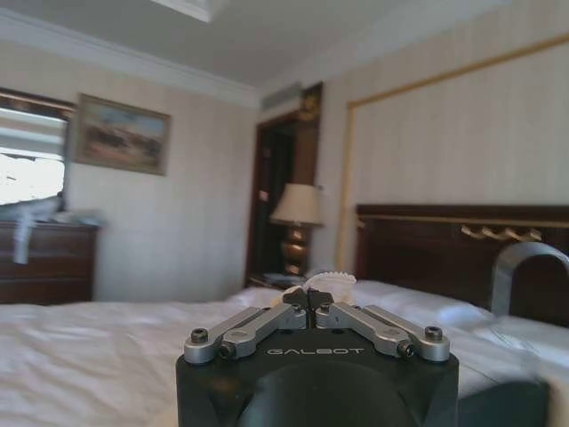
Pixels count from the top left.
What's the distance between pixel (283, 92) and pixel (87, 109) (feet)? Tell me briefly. 6.1 ft or so.
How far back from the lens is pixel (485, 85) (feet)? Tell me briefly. Around 6.2 ft.
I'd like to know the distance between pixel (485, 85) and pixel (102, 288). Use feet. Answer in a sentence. My estimate is 11.1 ft.
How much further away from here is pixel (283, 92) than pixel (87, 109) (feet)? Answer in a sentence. It's 1.7 ft farther away.
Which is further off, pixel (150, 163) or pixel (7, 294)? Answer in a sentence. The farther one is pixel (150, 163).
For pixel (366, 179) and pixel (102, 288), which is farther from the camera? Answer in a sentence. Pixel (102, 288) is more distant.
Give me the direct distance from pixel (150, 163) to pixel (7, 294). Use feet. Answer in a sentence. It comes to 5.2 ft.
